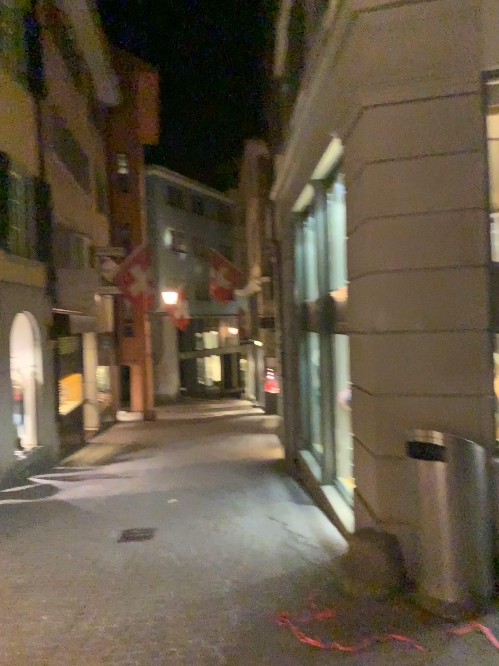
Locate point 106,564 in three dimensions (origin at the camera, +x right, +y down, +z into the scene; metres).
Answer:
(-1.28, 2.15, 4.99)

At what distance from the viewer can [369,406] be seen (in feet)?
14.4

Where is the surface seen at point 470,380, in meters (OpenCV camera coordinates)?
(1.62, 0.39, 4.03)

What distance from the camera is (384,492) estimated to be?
4270 millimetres

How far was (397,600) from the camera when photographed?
3.83 metres

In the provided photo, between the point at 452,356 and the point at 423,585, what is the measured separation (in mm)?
1584

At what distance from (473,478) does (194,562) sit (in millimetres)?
2597

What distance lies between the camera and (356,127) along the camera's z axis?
4273mm

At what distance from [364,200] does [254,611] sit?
3.10 metres

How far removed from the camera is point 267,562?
4.81 metres

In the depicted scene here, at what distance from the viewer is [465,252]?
158 inches

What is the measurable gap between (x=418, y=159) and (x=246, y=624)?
349 cm

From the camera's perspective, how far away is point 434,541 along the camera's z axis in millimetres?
3580

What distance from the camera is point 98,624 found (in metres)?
3.83

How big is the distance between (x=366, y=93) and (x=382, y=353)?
6.53ft

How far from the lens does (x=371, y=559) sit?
399cm

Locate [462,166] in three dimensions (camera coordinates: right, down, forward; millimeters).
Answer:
(1553, -1153, 4004)

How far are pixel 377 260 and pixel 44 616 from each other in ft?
11.7
